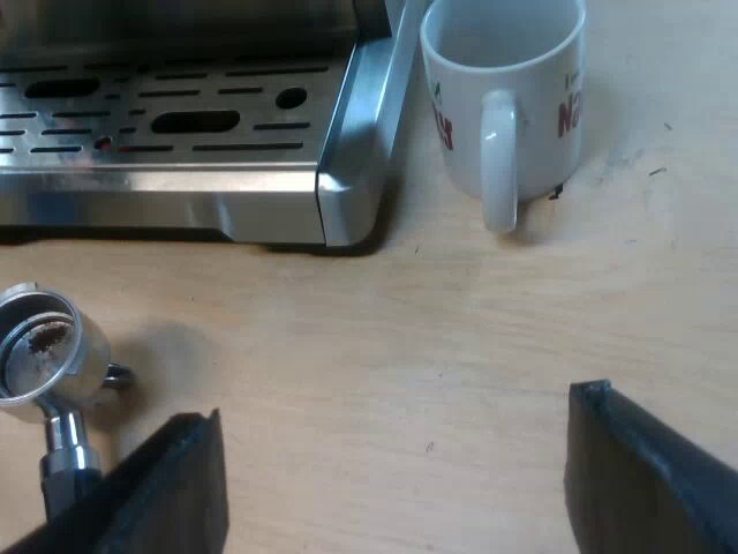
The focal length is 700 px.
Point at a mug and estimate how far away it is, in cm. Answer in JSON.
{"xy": [502, 81], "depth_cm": 33.4}
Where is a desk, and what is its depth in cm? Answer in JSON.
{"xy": [461, 323], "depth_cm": 36.6}
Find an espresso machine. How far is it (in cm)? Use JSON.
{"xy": [173, 196], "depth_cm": 39.5}
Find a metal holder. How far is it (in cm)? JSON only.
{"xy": [40, 346], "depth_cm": 35.1}
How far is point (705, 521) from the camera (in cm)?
7.5
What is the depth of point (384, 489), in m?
0.323
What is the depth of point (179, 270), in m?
0.427
